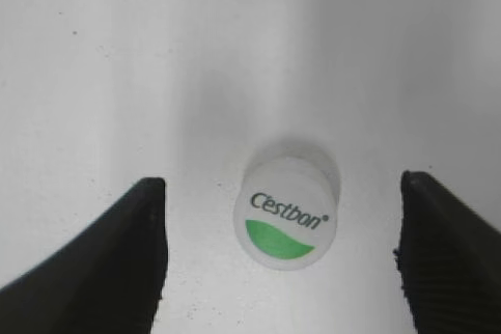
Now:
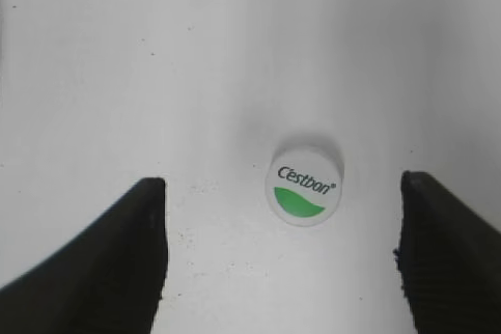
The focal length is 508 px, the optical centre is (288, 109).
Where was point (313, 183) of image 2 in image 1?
[299, 214]
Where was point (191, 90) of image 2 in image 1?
[129, 87]
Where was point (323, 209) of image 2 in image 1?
[312, 247]
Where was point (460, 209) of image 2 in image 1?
on the gripper
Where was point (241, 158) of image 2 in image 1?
[201, 175]
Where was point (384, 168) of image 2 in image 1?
[392, 185]
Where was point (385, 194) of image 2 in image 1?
[393, 218]
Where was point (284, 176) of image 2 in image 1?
[259, 206]
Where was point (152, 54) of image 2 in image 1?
[73, 38]
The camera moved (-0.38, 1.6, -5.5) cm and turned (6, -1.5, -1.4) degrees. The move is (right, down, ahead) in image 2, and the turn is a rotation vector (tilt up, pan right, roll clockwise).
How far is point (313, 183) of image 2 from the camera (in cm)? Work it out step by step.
Same point in image 1: (299, 214)
Lens distortion: small
With the camera's turn undone = (299, 214) rotated by (-6, 1.5, 1.4) degrees = (310, 271)
Parallax in y = 271 − 183 = 88 px
Pixels from centre = 271 − 109 = 162 px
Depth = (focal length × move down − pixels from centre × move ahead) ÷ parallax = (508 × 1.6 − 162 × (-5.5)) ÷ 88 = (812.8 − (-891)) ÷ 88 = 1703.8 ÷ 88 = 19.4 cm
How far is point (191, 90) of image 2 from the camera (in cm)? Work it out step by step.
Same point in image 1: (129, 87)
Lens distortion: small
With the camera's turn undone = (129, 87) rotated by (-6, 1.5, 1.4) degrees = (143, 137)
Parallax in x = 143 − 191 = -48 px
Pixels from centre = 143 − 288 = -145 px
Depth = (focal length × move right − pixels from centre × move ahead) ÷ parallax = (508 × (-0.38) − (-145) × (-5.5)) ÷ (-48) = (-193.04 − 797.5) ÷ (-48) = -990.54 ÷ (-48) = 20.6 cm
